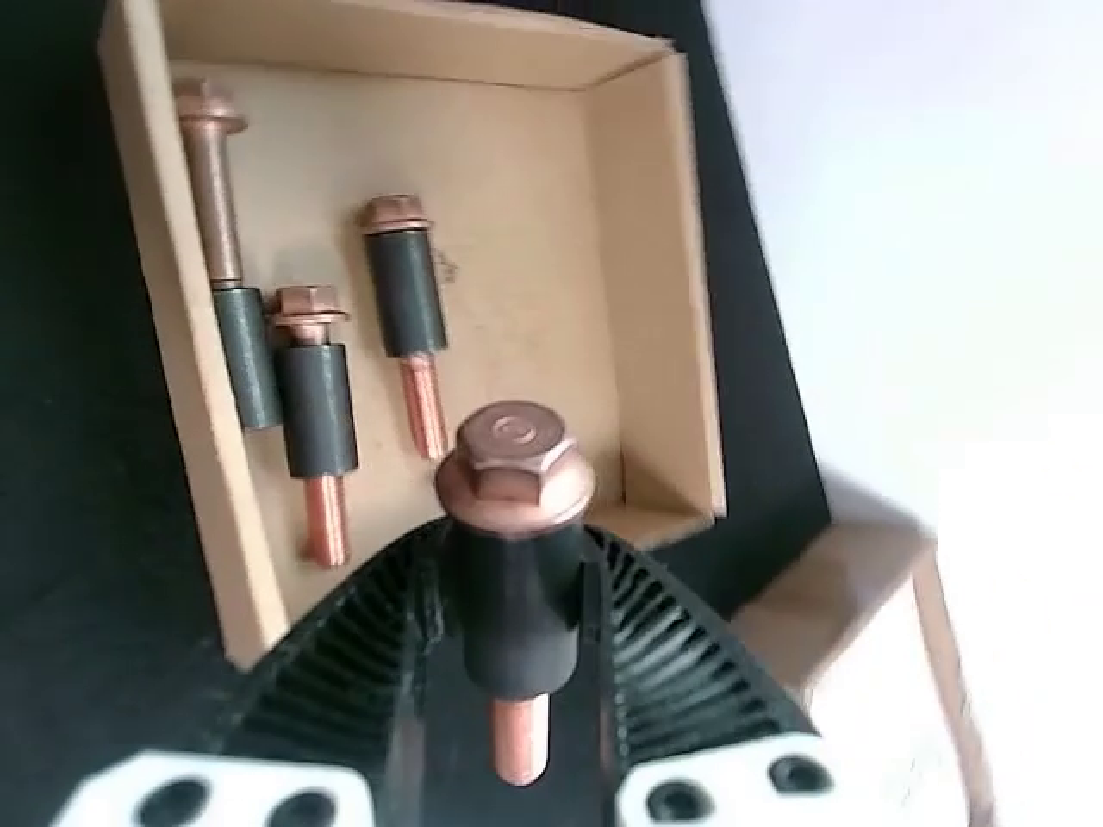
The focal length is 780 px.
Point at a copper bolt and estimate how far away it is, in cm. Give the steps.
Pixel: (209, 116)
Endpoints: (204, 78), (242, 279)
Apparent size = √((242 - 204)² + (279 - 78)²) = 205 px
Physical size ≈ 4.8 cm
Depth = focal length × physical size / apparent size = 780 × 4.8 / 205 = 18.3 cm
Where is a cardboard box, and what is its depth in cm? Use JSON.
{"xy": [538, 136], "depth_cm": 26.1}
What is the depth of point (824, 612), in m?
0.31
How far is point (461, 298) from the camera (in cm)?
24.4
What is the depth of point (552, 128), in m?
0.27
